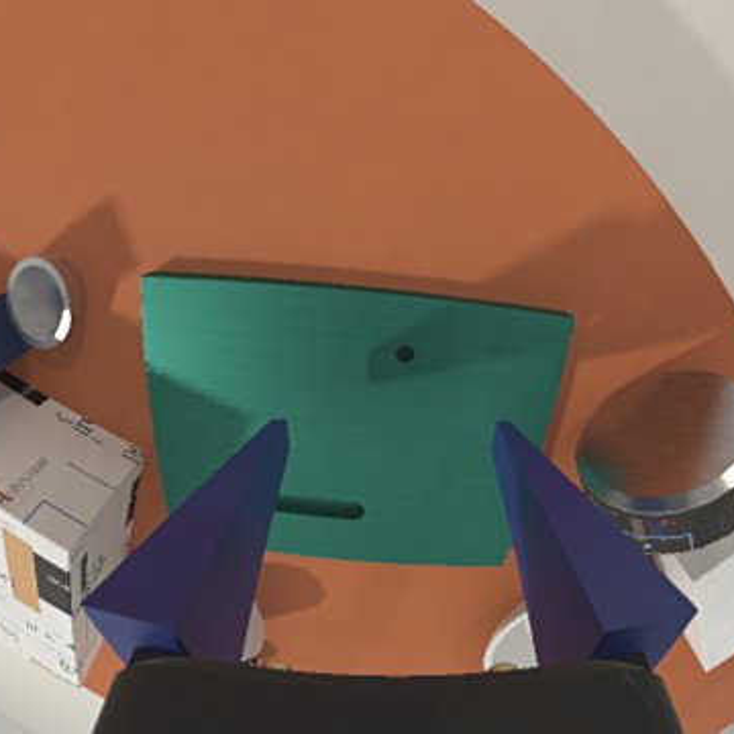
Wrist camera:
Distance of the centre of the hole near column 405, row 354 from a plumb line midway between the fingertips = 2.0 centimeters
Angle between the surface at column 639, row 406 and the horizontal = 90°
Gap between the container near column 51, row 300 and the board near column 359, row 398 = 3.6 centimeters
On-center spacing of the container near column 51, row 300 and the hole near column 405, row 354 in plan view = 16.9 centimeters
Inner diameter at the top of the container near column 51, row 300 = 3.5 centimeters
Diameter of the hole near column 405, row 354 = 0.7 centimeters
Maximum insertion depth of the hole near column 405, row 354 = 0.6 centimeters
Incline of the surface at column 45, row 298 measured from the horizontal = 0°
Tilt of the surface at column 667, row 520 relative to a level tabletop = 33°
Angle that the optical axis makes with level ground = 69°
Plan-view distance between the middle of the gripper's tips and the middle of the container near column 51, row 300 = 16.7 centimeters
